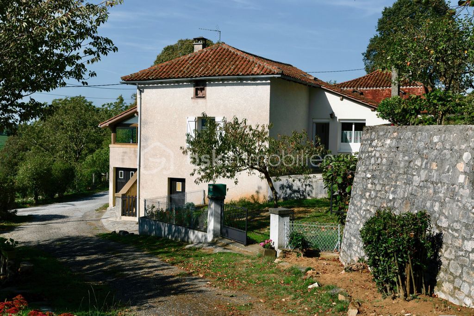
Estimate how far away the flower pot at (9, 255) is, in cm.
1140.6
